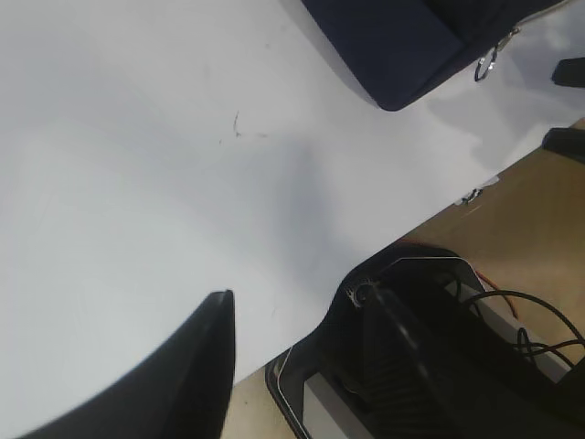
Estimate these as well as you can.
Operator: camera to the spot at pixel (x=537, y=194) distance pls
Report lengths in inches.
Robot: 48.9 inches
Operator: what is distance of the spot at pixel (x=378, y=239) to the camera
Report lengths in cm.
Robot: 38.4 centimetres
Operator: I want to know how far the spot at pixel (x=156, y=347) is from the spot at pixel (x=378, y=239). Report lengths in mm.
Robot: 200 millimetres
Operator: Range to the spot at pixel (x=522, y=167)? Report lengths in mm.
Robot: 1242 millimetres
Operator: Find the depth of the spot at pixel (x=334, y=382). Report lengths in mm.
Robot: 896 millimetres
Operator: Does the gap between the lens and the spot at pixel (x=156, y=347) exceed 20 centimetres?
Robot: Yep
